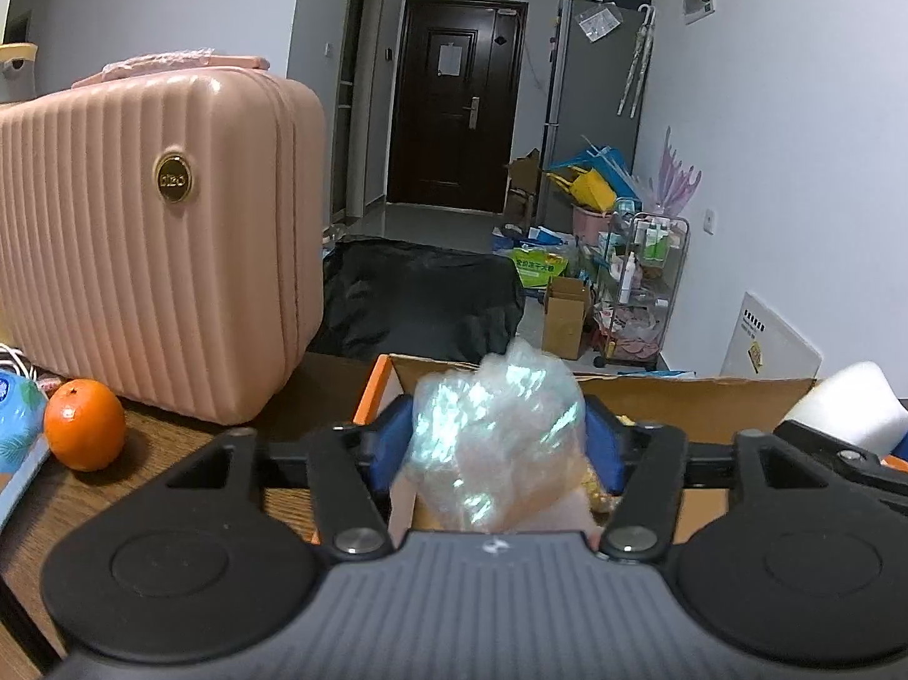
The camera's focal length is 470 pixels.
Could you check if the ribbed pink hard-shell suitcase near (161,215) is to the left or right of the iridescent plastic wrap near (494,454) in this image?
A) left B) right

A)

Destination is the cardboard box near (567,296). Moving the iridescent plastic wrap near (494,454) there: closer to the camera or farther from the camera?
A) farther B) closer

A)

The iridescent plastic wrap near (494,454) doesn't move, so does the ribbed pink hard-shell suitcase near (161,215) have to travel farther from the camera or closer to the camera to get to it?
A) closer B) farther

A)

Is the iridescent plastic wrap near (494,454) too wide relative to a 100 millimeters gripper opening?
A) No B) Yes

A)

Along the horizontal axis of the image, is the ribbed pink hard-shell suitcase near (161,215) left or right of the cardboard box near (567,296)?
A) left B) right

A)

